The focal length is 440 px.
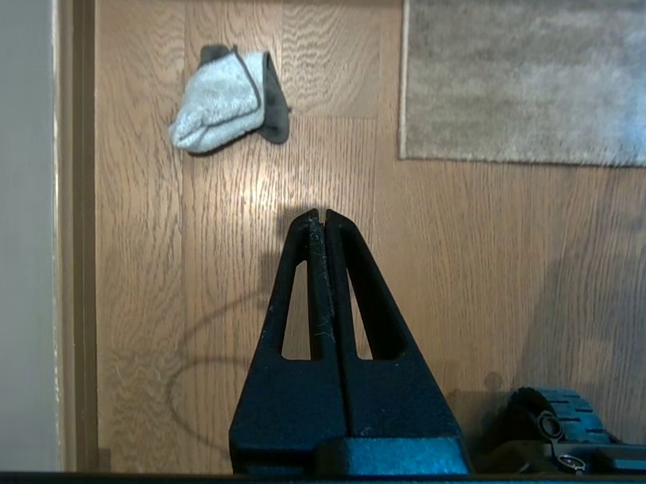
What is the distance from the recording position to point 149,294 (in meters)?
0.576

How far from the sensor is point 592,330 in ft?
2.087

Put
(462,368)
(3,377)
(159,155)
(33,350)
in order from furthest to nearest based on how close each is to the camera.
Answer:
1. (462,368)
2. (159,155)
3. (33,350)
4. (3,377)

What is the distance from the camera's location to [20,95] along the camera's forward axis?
0.413m

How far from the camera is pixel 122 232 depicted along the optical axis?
22.28 inches

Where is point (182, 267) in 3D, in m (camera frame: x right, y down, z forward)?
(-0.190, 0.035, 0.578)

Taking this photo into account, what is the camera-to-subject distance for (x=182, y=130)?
0.476 metres

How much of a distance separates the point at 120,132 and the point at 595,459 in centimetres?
64.0

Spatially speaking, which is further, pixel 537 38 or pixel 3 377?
pixel 537 38

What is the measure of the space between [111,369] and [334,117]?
0.456 metres

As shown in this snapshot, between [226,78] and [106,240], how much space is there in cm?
26.5

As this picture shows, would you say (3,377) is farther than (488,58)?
No

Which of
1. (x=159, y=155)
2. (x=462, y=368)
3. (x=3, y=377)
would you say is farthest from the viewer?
(x=462, y=368)

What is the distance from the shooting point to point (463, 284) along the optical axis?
0.616 m

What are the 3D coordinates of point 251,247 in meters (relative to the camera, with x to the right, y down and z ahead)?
(-0.097, 0.007, 0.586)

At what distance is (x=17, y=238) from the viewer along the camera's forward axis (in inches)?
16.53

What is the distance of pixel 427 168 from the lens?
600 mm

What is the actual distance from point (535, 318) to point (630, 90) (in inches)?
12.66

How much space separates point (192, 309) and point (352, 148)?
305 millimetres

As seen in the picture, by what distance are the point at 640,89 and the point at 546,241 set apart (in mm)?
226

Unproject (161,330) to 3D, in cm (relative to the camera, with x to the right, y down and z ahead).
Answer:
(-22.2, 12.2, 58.2)

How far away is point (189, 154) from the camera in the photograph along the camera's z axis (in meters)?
0.569

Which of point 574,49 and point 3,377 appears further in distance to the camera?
point 574,49
